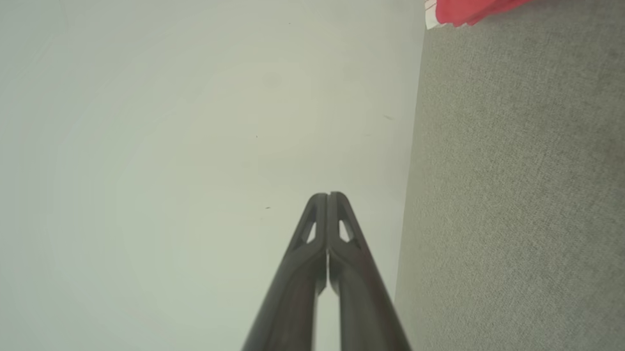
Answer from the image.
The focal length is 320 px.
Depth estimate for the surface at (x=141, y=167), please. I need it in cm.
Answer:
approximately 53.9 cm
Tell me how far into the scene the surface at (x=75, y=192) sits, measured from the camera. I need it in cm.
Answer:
approximately 54.7 cm
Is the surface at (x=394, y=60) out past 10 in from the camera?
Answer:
yes
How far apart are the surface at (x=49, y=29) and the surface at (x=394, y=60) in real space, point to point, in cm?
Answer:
approximately 50.9 cm
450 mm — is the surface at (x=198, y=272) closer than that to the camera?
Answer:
no
